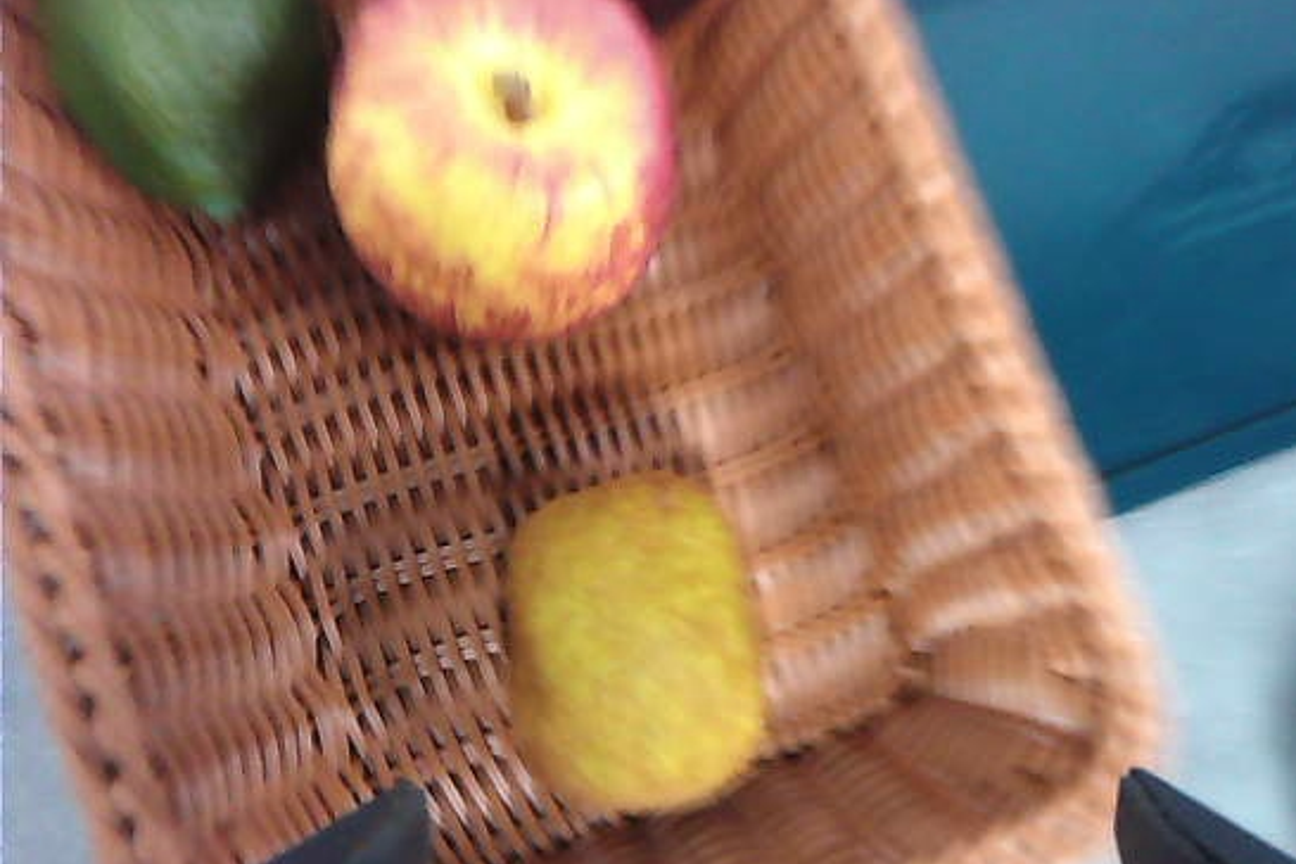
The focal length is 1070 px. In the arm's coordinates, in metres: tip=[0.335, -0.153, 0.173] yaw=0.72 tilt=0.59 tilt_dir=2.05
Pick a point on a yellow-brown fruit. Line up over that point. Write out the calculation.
Yellow-brown fruit: at (634, 649)
Going straight down, the gripper lands at: (712, 797)
Offset right in the image ≈ -0.015 m
Offset up in the image ≈ 0.028 m
Image right, in the arm's axes = (cos(yaw), sin(yaw)) = (cos(0.72), sin(0.72)) = (0.752, 0.659)
Image up, in the arm's axes = (-sin(yaw), cos(yaw)) = (-0.659, 0.752)
Move = offset right * image right + offset up * image up = -0.015 * (0.752, 0.659) + 0.028 * (-0.659, 0.752) = (-0.030, 0.011) m
Target = tip + move = (0.335, -0.153) + (-0.030, 0.011) = (0.305, -0.142) m
Distance to move = sqrt((-0.030)^2 + 0.011^2) = 0.032 m
Lined up before the move (within 0.02 m)? 0.032 >= 0.02, so no
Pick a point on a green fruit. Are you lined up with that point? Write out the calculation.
Green fruit: at (167, 74)
Going straight down, the gripper lands at: (712, 797)
Offset right in the image ≈ -0.109 m
Offset up in the image ≈ 0.140 m
Image right, in the arm's axes = (cos(yaw), sin(yaw)) = (cos(0.72), sin(0.72)) = (0.752, 0.659)
Image up, in the arm's axes = (-sin(yaw), cos(yaw)) = (-0.659, 0.752)
Move = offset right * image right + offset up * image up = -0.109 * (0.752, 0.659) + 0.140 * (-0.659, 0.752) = (-0.174, 0.033) m
Target = tip + move = (0.335, -0.153) + (-0.174, 0.033) = (0.161, -0.120) m
Distance to move = sqrt((-0.174)^2 + 0.033^2) = 0.177 m
Lined up (within 0.02 m)? 0.177 >= 0.02, so no
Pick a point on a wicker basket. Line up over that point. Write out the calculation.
Wicker basket: at (950, 573)
Going straight down, the gripper lands at: (712, 797)
Offset right in the image ≈ 0.058 m
Offset up in the image ≈ 0.051 m
Image right, in the arm's axes = (cos(yaw), sin(yaw)) = (cos(0.72), sin(0.72)) = (0.752, 0.659)
Image up, in the arm's axes = (-sin(yaw), cos(yaw)) = (-0.659, 0.752)
Move = offset right * image right + offset up * image up = 0.058 * (0.752, 0.659) + 0.051 * (-0.659, 0.752) = (0.010, 0.077) m
Target = tip + move = (0.335, -0.153) + (0.010, 0.077) = (0.345, -0.076) m
Distance to move = sqrt(0.010^2 + 0.077^2) = 0.078 m
Lined up before the move (within 0.02 m)? 0.078 >= 0.02, so no
